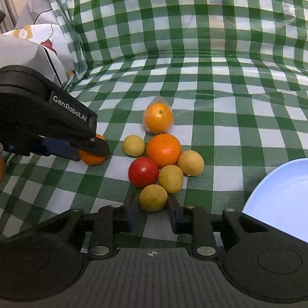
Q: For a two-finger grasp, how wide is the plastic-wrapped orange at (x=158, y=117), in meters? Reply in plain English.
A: The real width of the plastic-wrapped orange at (x=158, y=117) is roughly 0.039 m.
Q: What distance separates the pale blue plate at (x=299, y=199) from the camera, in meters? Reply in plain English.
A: Looking through the camera, the pale blue plate at (x=299, y=199) is about 0.134 m away.
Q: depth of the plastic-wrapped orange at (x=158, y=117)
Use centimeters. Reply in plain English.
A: The plastic-wrapped orange at (x=158, y=117) appears at a camera distance of 21.0 cm.
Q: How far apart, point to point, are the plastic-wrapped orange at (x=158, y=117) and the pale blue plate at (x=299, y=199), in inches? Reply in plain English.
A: Between the plastic-wrapped orange at (x=158, y=117) and the pale blue plate at (x=299, y=199), the distance is 7.3 in.
